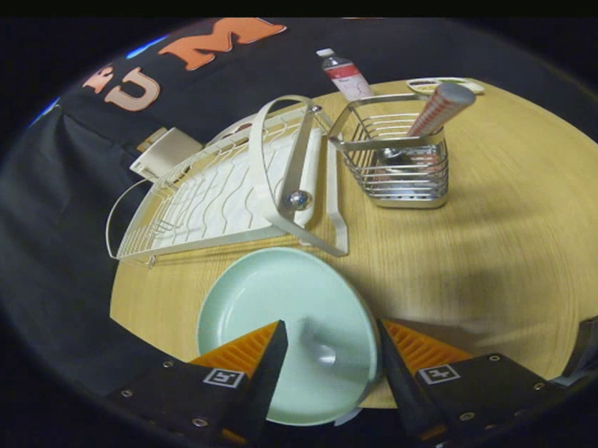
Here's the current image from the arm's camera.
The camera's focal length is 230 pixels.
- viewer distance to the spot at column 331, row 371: 139 millimetres.
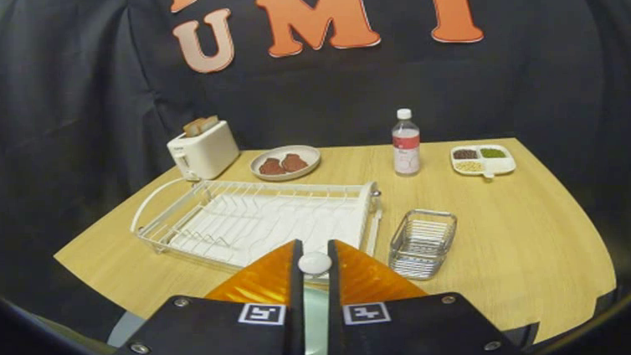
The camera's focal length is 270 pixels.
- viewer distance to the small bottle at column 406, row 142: 561 millimetres.
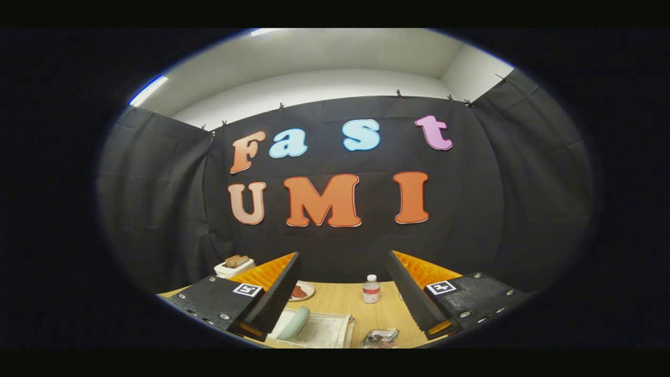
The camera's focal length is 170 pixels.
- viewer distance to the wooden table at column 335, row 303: 585 millimetres.
